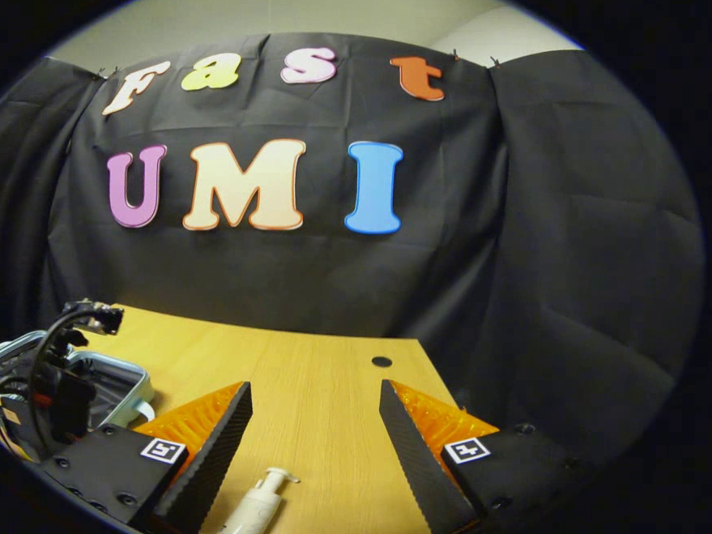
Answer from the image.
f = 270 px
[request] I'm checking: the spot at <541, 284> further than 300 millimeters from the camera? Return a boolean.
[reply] true
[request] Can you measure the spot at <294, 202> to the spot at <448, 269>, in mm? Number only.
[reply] 533
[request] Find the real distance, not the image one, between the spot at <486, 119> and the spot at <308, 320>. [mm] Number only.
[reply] 1039
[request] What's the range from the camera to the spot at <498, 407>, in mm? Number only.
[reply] 684
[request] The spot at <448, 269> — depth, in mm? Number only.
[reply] 815
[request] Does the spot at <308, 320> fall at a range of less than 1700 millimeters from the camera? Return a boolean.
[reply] true
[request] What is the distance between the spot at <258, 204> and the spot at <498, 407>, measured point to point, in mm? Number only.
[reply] 1100
